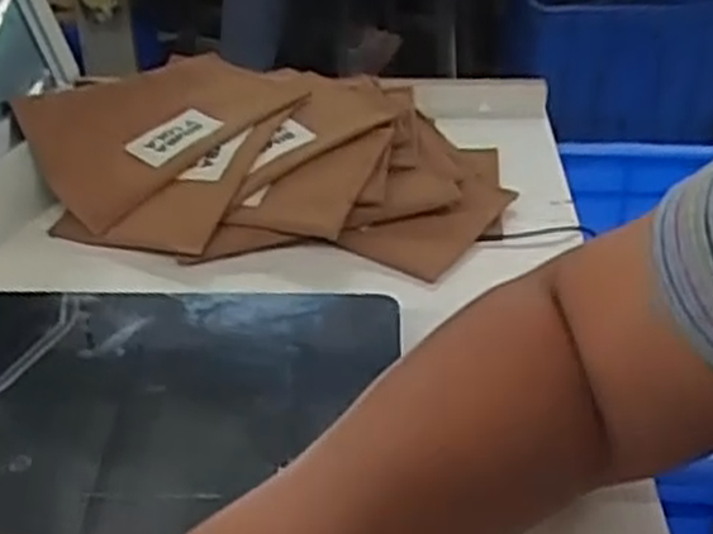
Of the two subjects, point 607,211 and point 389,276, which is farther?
point 607,211

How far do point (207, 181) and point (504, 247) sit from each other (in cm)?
19.2

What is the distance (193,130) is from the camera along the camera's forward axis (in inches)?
25.37

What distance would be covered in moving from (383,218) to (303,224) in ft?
0.163

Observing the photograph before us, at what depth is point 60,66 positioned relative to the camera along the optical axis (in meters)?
0.641

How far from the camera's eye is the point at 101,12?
81.16 inches

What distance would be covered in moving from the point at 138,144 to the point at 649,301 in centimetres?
39.2

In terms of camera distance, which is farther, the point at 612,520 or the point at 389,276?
the point at 389,276

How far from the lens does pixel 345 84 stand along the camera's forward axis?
69.9cm

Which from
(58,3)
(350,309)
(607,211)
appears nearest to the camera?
(350,309)

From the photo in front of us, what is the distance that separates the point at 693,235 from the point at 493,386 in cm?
8.6

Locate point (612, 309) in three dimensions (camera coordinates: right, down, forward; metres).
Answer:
(0.099, 0.016, 0.373)

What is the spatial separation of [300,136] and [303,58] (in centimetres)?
199.3

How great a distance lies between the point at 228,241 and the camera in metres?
0.576

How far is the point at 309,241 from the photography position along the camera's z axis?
1.895ft

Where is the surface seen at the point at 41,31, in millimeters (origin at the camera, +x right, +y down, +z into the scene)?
(-207, -155, 624)

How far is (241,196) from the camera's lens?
603 mm

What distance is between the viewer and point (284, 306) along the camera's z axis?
0.510 meters

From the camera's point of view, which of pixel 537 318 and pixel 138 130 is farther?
pixel 138 130

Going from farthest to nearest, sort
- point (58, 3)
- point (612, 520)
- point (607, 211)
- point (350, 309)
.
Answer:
point (58, 3)
point (607, 211)
point (350, 309)
point (612, 520)

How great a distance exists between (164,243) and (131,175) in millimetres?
69

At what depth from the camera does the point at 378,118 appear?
65.6cm

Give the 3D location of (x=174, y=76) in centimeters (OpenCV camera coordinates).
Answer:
(-13.0, -13.6, 68.1)
